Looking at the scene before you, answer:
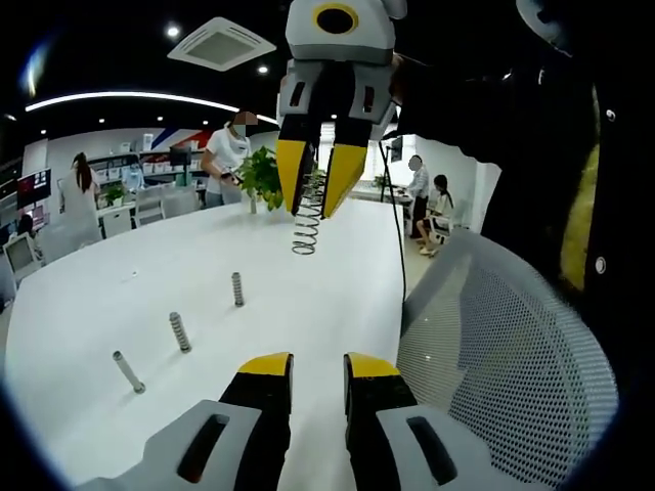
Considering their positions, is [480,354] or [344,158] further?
[480,354]

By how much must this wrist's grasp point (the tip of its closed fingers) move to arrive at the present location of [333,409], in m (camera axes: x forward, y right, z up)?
(0.059, 0.007, -0.095)

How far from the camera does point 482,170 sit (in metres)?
3.216

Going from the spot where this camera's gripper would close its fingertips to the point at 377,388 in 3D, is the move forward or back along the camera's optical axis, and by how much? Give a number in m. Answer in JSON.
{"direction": "back", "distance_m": 0.045}

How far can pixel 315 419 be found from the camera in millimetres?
163

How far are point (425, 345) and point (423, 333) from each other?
24mm

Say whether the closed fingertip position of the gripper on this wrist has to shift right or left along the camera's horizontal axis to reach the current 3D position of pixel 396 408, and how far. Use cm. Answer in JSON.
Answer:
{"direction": "right", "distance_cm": 2.2}

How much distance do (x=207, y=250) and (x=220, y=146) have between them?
3.507 ft

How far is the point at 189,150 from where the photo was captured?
3244 millimetres

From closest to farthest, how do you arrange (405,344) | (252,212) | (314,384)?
(314,384)
(405,344)
(252,212)

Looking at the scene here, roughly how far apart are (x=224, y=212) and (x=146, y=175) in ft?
15.286

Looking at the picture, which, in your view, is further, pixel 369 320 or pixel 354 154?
pixel 369 320

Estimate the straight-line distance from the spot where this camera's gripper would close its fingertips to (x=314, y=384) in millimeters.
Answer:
123

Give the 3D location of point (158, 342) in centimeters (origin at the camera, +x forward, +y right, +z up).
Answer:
(22.2, -23.2, -12.4)

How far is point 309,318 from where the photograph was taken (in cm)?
31.9

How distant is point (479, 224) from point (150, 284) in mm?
4621

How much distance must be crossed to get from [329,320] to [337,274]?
16.3cm

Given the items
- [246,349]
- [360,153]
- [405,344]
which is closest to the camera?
[360,153]

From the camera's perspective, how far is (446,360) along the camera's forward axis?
198 millimetres

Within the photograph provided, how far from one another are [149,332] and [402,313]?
1.401ft

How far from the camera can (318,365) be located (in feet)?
0.762

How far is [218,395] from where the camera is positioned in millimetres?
173

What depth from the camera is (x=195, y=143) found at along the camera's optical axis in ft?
15.065

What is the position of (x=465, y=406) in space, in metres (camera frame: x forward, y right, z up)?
(0.123, 0.126, -0.134)

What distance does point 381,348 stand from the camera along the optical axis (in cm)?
26.1

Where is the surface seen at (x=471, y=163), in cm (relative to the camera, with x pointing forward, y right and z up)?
(351.8, 319.0, 196.2)

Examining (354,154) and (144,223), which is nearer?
(354,154)
